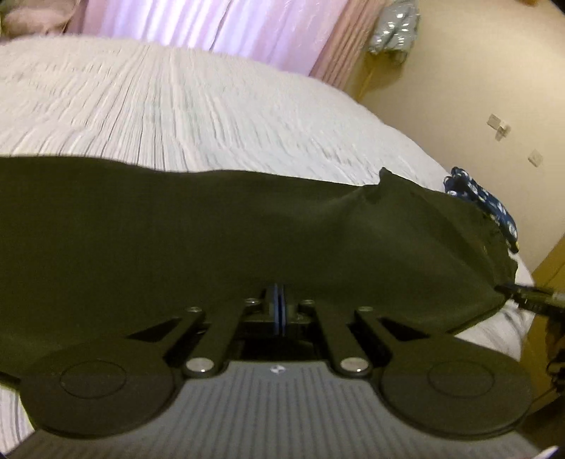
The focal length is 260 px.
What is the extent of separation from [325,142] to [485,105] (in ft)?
5.731

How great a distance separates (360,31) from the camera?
1.662 metres

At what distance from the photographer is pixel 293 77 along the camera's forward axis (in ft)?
3.726

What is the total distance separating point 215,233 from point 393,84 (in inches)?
95.30

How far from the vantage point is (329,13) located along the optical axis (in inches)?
59.38

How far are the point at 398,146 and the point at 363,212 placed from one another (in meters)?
0.714

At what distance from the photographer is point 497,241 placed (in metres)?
0.393

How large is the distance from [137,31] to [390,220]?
1.783 m

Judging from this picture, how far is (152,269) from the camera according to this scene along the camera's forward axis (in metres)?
0.148

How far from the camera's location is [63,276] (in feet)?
0.378

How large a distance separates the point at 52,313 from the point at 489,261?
517 millimetres

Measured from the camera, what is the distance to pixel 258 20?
55.86 inches

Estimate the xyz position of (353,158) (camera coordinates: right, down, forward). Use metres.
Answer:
(0.159, -0.147, 0.525)

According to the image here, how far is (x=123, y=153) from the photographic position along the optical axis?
25.5cm

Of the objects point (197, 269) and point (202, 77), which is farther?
point (202, 77)

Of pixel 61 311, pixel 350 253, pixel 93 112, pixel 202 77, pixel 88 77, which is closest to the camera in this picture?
pixel 61 311

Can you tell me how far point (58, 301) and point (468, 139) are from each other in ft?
7.050

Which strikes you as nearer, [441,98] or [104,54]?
[104,54]

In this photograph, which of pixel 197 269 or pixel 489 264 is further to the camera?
pixel 489 264

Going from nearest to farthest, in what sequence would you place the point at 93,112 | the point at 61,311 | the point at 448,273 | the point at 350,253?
the point at 61,311, the point at 350,253, the point at 448,273, the point at 93,112

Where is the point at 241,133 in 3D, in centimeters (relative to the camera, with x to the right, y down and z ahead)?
(-5.6, -15.4, 40.7)

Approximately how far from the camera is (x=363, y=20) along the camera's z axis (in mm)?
1587

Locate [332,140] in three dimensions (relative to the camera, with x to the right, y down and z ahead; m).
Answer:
(0.125, -0.198, 0.566)
